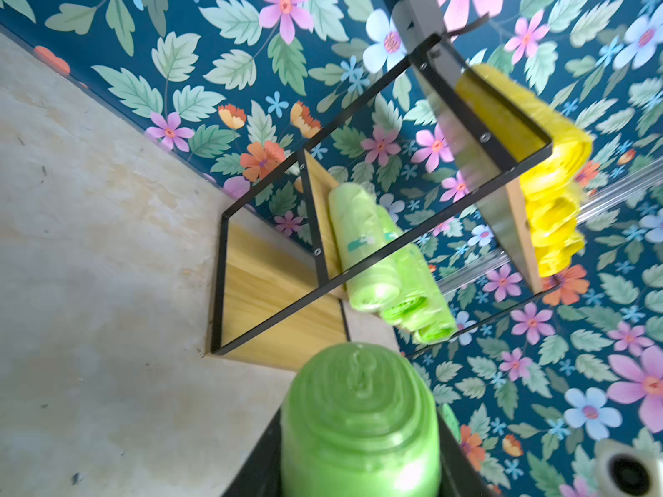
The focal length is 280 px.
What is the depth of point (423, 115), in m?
0.495
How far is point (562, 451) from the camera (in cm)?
58.2
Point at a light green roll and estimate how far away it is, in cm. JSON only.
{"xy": [361, 438], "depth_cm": 6.5}
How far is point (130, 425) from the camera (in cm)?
22.9
